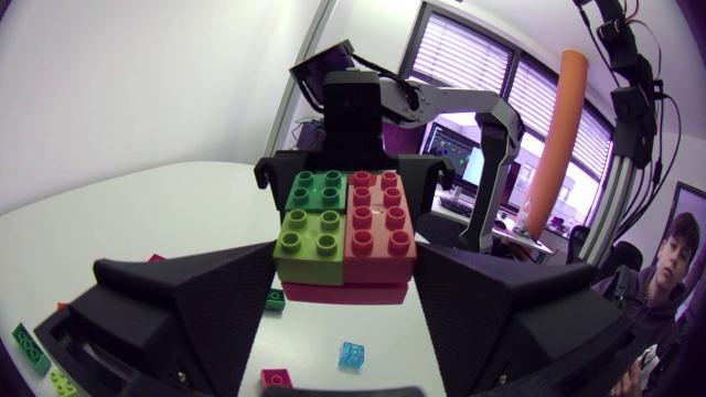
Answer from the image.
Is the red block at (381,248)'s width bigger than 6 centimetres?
no
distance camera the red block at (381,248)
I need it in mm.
approximately 108 millimetres
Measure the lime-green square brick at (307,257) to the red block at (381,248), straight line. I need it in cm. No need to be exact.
approximately 3 centimetres
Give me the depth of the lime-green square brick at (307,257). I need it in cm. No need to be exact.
approximately 11 centimetres
